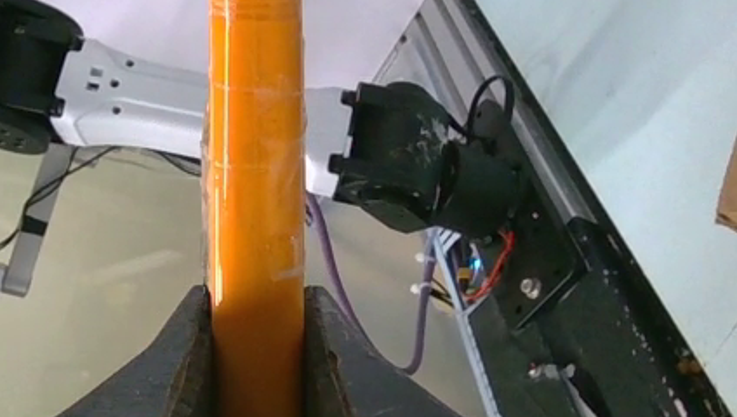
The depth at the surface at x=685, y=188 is 0.455 m.
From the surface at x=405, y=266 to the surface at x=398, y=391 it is 0.598 m.
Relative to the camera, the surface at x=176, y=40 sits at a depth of 0.787 m.
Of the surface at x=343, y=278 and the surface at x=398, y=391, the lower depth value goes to the surface at x=398, y=391.
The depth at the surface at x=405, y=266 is 0.686 m.
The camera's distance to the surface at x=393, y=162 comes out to 0.498 m.
